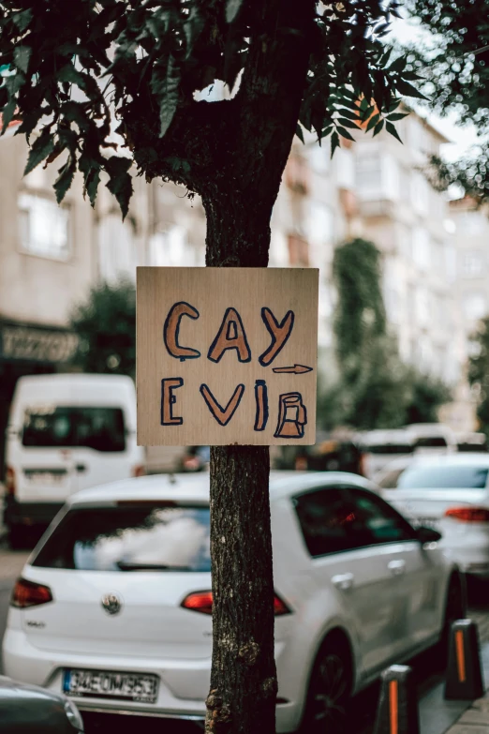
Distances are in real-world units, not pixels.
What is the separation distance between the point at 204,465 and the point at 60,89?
22.7 meters

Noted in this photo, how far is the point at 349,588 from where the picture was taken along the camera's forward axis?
626cm

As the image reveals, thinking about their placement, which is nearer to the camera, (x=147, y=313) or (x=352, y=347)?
(x=147, y=313)

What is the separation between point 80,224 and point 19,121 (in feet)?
79.9

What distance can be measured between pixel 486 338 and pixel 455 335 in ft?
109

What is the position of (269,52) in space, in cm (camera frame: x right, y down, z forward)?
(8, -101, 345)

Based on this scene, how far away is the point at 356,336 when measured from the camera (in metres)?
40.7

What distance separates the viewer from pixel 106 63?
3439 millimetres

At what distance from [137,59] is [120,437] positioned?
45.0 feet

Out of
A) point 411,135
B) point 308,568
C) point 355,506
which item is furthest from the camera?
point 411,135

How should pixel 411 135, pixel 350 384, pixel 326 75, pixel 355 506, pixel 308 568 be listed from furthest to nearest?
pixel 411 135 > pixel 350 384 > pixel 355 506 > pixel 308 568 > pixel 326 75

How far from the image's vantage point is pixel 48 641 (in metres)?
5.88

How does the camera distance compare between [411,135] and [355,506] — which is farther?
[411,135]

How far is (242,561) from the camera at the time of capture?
3523 mm

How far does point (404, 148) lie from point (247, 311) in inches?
2005

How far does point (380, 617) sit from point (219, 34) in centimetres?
421

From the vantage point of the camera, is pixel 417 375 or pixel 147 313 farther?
pixel 417 375

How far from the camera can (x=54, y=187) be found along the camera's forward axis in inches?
135

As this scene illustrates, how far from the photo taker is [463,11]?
4.62m

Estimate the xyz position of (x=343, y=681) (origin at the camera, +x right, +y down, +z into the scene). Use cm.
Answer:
(56, 177, 605)

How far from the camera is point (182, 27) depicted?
3.10 metres

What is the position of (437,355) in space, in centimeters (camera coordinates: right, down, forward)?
(1039, -61, 5797)

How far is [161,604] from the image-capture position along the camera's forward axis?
561 centimetres
